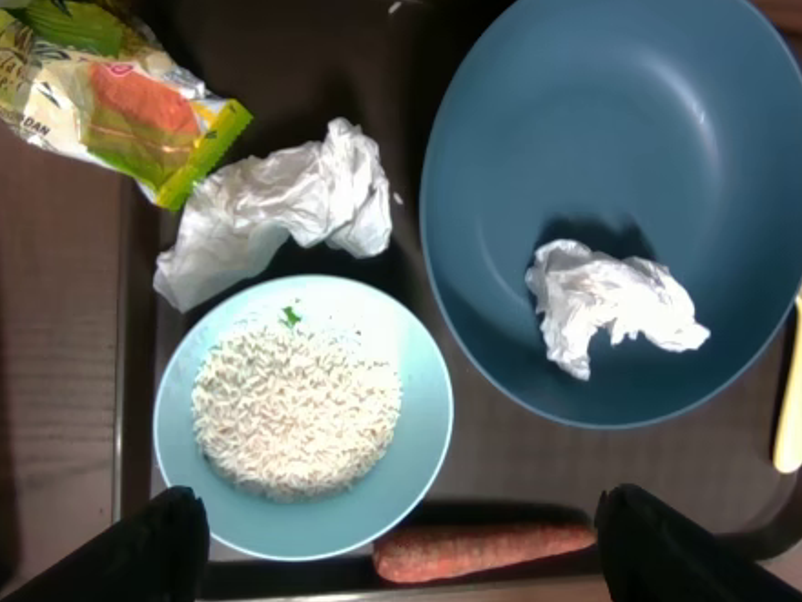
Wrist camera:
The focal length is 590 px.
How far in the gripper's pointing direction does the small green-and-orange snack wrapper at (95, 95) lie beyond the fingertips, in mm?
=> roughly 144 mm
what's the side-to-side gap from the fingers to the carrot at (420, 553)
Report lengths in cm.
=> right by 1.1 cm
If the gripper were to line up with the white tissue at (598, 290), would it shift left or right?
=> right
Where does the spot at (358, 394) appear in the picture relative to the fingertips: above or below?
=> above
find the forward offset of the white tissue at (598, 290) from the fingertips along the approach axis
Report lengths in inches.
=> roughly 7.1 in
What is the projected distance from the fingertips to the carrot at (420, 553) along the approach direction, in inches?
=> roughly 5.3 in
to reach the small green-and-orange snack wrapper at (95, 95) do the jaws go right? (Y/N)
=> N
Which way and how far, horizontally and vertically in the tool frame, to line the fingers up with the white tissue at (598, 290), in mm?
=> right by 94 mm and down by 42 mm
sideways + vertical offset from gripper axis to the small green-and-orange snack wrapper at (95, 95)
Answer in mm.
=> left by 104 mm and up by 49 mm
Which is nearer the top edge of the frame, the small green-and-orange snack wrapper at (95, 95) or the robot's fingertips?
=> the small green-and-orange snack wrapper at (95, 95)
